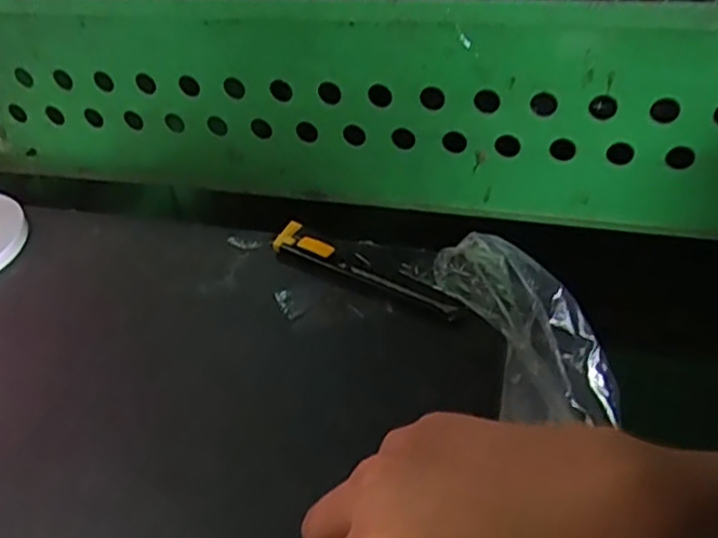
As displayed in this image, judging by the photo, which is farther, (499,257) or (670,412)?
(670,412)

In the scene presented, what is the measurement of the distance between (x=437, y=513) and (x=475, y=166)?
1.608ft

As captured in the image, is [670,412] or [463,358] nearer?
[463,358]

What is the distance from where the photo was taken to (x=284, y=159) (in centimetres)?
71.1

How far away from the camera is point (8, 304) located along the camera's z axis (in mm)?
545

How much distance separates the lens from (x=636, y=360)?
44.59 inches

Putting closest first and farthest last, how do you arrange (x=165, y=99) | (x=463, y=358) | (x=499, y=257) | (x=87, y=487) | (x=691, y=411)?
(x=87, y=487)
(x=463, y=358)
(x=499, y=257)
(x=165, y=99)
(x=691, y=411)

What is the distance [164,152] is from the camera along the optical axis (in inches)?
29.53

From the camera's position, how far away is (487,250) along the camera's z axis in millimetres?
535

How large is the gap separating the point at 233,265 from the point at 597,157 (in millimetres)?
345

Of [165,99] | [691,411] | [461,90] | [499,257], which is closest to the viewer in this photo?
[499,257]

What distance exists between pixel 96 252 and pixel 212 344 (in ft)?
0.545

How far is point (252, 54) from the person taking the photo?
0.631 meters

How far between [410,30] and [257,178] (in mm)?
239

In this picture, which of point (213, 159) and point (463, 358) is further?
point (213, 159)

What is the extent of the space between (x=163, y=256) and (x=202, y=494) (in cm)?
22.4

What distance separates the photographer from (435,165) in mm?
669

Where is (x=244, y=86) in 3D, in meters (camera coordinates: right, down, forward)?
(-0.110, -0.176, 0.665)

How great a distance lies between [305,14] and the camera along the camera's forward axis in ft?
1.887

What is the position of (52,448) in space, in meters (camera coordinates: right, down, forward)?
(-0.186, 0.110, 0.419)

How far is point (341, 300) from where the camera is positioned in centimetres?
50.3

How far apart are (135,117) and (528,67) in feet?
1.343

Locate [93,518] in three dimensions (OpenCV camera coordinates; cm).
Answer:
(-14.8, 13.9, 38.3)
